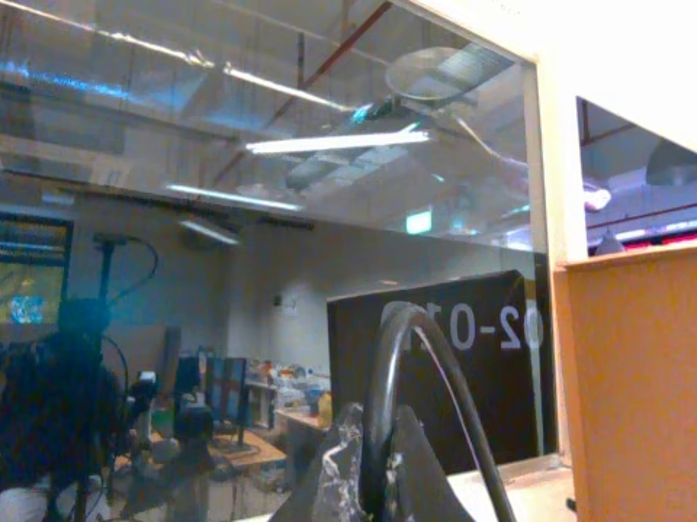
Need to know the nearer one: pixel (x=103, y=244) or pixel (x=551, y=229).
Pixel (x=103, y=244)
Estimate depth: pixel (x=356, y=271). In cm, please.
81.1 cm
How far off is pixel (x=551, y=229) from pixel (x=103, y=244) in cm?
84.6 cm
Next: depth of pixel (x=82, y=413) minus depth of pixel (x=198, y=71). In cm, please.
-12.1 cm
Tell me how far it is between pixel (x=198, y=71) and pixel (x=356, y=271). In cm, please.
39.6 cm
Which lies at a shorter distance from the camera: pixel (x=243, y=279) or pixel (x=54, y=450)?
Pixel (x=54, y=450)
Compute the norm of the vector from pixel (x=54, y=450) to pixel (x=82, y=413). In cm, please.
4.7 cm
